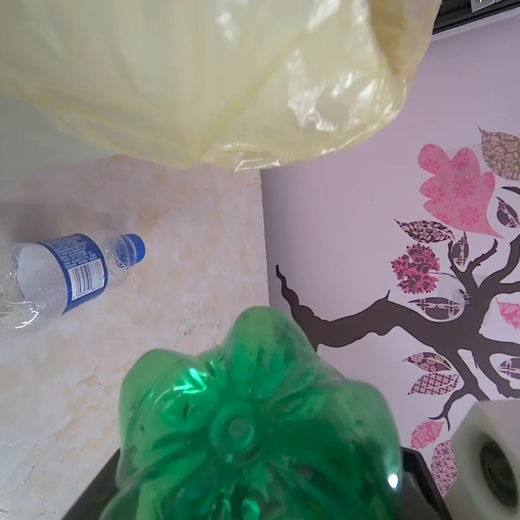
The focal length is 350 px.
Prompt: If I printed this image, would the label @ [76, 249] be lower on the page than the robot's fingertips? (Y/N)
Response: N.

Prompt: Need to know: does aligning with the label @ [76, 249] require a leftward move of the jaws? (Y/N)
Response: Y

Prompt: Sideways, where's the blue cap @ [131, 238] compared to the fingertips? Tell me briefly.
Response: Looks like 111 millimeters left.

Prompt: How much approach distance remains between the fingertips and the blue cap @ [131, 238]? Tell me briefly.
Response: 275 millimeters along the approach axis.

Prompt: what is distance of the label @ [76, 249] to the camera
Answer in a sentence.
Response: It's 283 millimeters away.

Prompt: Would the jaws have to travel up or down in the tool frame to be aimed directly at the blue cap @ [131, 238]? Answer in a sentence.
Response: Go down.

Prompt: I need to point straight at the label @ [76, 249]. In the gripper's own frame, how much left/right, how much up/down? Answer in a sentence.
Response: The gripper should go 132 millimeters left and 28 millimeters down.

